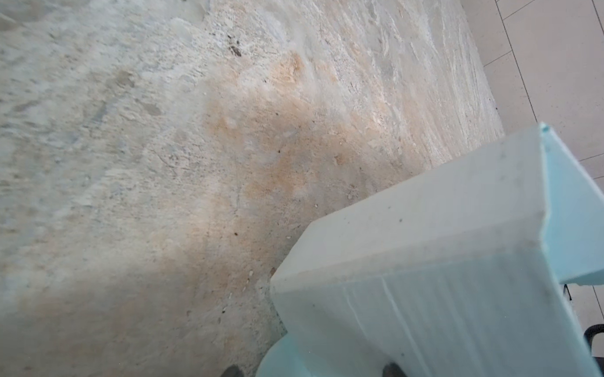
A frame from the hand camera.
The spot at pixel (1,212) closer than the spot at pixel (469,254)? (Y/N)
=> N
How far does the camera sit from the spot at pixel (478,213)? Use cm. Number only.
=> 7
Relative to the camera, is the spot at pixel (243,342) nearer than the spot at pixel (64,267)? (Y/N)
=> N
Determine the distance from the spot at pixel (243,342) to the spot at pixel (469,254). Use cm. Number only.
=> 9
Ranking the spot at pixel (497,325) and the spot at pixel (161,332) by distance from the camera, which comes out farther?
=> spot at pixel (161,332)
